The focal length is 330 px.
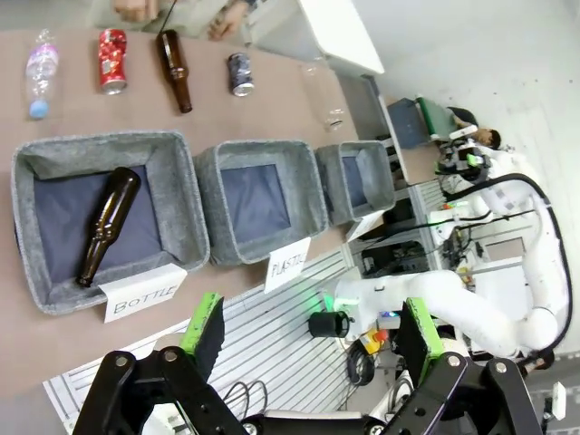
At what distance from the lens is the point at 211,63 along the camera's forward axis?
78.0 cm

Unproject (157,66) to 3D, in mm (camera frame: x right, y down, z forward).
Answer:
(-291, -366, 665)

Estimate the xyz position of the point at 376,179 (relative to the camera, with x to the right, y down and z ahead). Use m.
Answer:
(0.341, -0.162, 1.154)

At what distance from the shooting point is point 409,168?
6.278 feet

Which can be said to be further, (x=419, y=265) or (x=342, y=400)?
(x=419, y=265)

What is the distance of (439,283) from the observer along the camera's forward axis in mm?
910

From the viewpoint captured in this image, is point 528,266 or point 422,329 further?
point 528,266

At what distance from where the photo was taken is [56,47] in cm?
47.1

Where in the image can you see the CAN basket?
(358, 148)

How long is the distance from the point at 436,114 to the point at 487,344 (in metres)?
1.725

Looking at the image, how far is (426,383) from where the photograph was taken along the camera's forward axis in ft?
0.270

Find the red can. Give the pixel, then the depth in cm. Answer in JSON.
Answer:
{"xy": [113, 61], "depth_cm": 53.2}

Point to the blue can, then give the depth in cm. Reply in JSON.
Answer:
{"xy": [240, 73], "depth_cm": 79.3}

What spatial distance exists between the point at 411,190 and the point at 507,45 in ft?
7.417

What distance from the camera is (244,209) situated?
780mm

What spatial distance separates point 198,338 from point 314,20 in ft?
4.687

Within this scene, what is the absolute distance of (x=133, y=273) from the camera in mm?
529

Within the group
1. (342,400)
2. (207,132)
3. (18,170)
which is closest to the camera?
(18,170)

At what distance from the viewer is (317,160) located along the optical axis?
0.980 metres

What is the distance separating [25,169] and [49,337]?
25.5 cm
